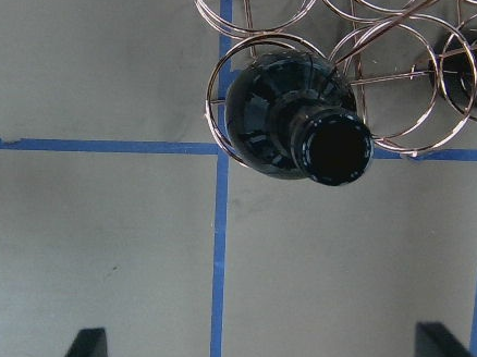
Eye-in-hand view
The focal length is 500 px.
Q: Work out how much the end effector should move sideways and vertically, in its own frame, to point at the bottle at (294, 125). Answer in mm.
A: It's 18 mm to the right and 65 mm up in the gripper's frame.
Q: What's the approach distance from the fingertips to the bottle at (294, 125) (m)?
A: 0.05 m ahead.
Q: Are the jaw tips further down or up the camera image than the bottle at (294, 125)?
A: The jaw tips are further down in the camera image.
